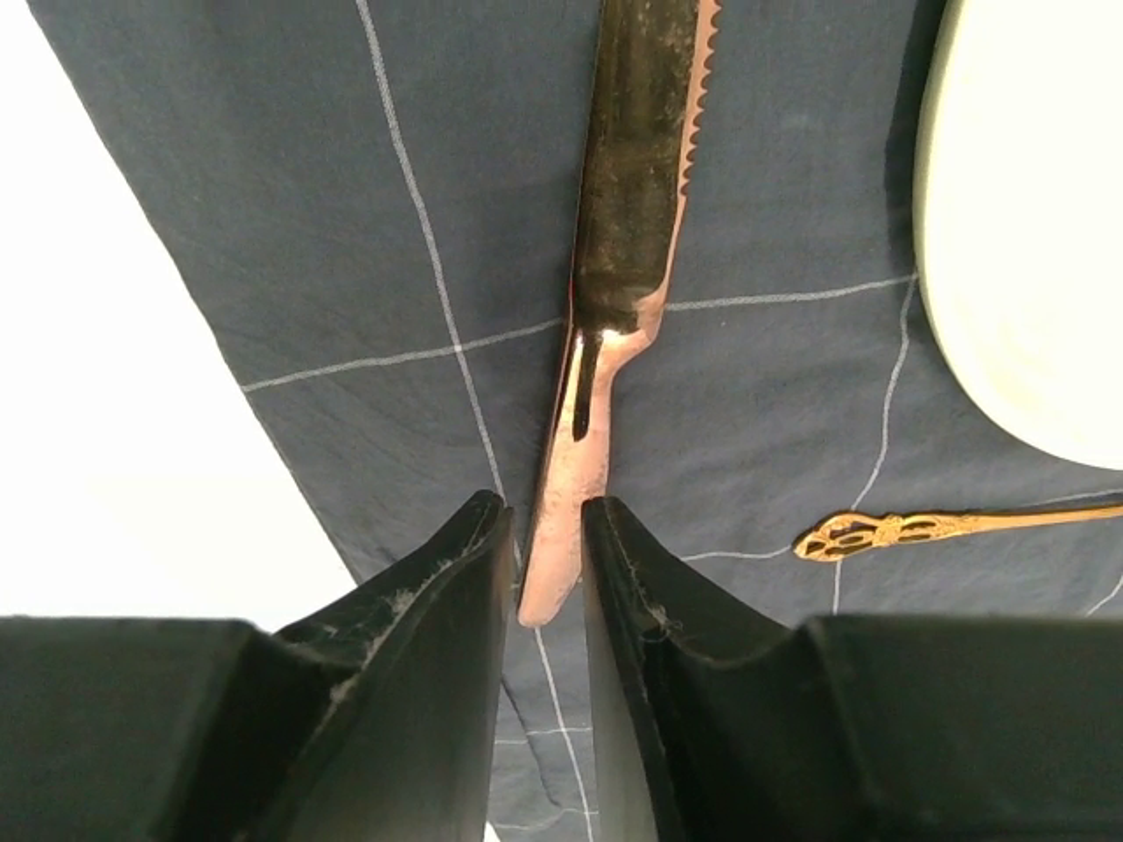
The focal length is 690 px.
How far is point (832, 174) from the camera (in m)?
0.123
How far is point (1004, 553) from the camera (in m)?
0.213
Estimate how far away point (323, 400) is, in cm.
14.8
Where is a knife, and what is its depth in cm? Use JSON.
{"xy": [657, 42], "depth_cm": 10.2}
